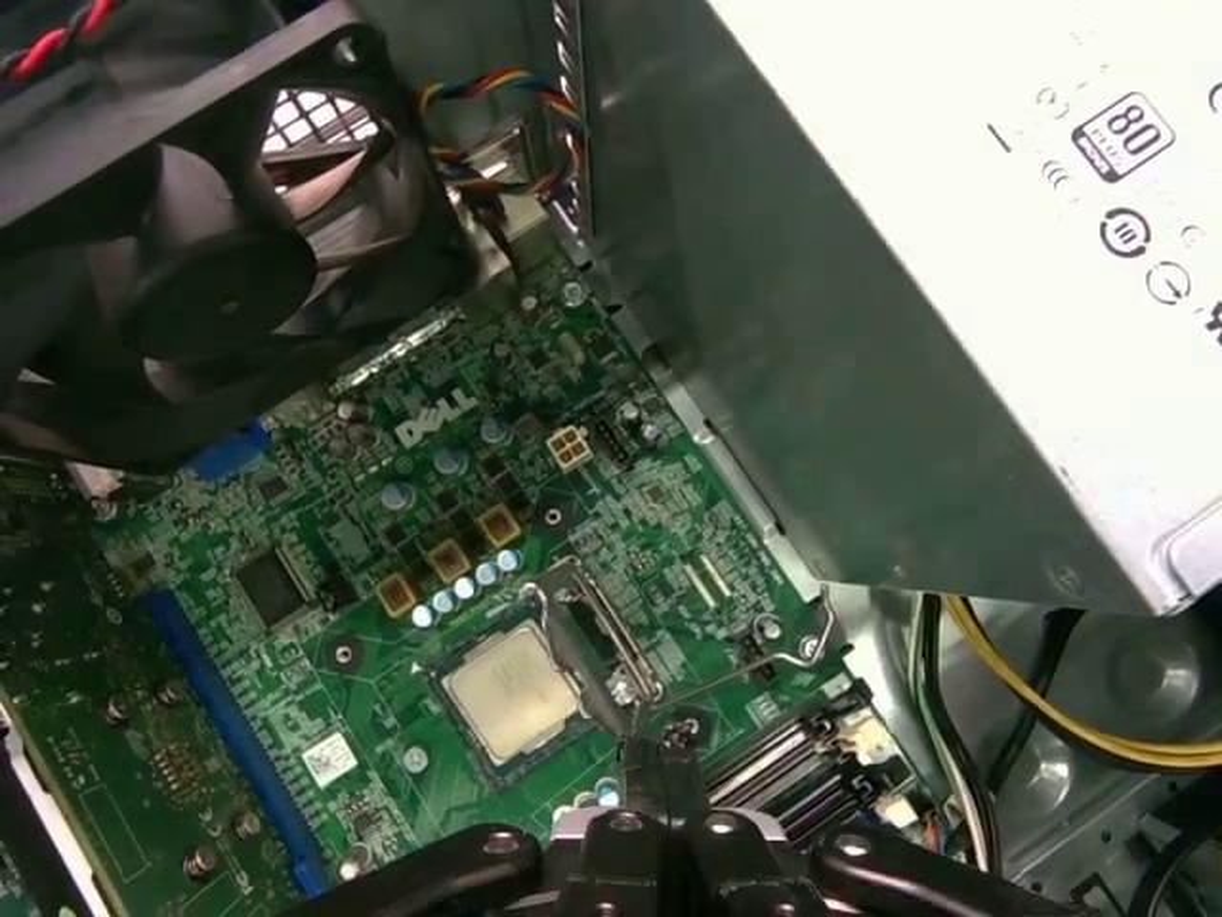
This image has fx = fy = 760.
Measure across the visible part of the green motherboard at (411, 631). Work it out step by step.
Actual size ≈ 17.9 cm
Opposite edges: (81, 834), (704, 453)
Size in pixels = √((704 - 81)² + (834 - 453)²) = 730 px
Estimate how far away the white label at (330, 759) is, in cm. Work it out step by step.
Actual size ≈ 1.4 cm
Opposite edges: (311, 771), (350, 747)
Size in pixels = √((350 - 311)² + (771 - 747)²) = 46 px
Depth = focal length × actual size / size in pixels = 760 × 1.4 / 46 = 23.1 cm
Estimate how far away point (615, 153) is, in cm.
17.2
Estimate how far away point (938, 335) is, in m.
0.10
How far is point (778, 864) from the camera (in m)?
0.10
